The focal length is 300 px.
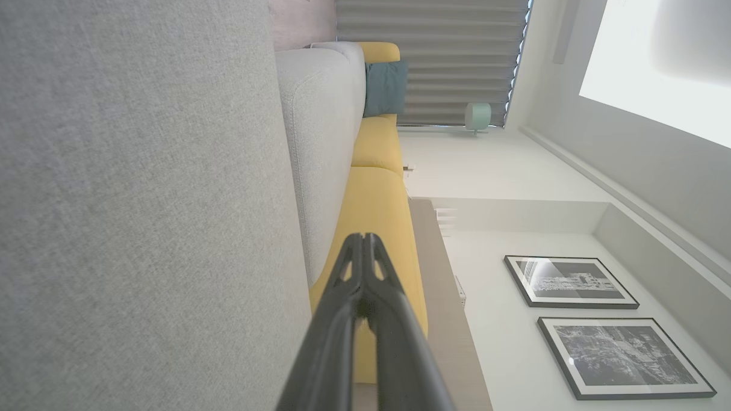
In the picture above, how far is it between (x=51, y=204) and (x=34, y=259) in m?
0.02

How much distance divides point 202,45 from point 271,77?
15.3 centimetres

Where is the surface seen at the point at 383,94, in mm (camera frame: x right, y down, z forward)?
(157, -998, 2689)

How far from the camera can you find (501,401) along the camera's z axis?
114.3 cm

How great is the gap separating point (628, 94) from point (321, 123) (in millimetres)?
2709

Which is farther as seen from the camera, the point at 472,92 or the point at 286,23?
the point at 472,92

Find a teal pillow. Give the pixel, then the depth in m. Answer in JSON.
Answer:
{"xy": [385, 86], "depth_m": 2.656}

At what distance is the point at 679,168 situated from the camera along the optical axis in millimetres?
1774

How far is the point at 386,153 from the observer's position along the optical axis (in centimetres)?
191.9

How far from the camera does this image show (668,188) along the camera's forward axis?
184.3cm

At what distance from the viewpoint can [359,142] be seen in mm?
2110

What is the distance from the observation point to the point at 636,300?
1.57 meters

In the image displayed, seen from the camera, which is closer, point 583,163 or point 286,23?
point 286,23

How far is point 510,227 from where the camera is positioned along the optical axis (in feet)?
7.23

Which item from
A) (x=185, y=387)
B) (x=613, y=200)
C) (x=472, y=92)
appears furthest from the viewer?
(x=472, y=92)

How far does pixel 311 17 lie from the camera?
2.10 m

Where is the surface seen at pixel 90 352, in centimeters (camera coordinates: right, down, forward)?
(-12.5, 6.7, 12.3)

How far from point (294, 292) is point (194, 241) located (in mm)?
247
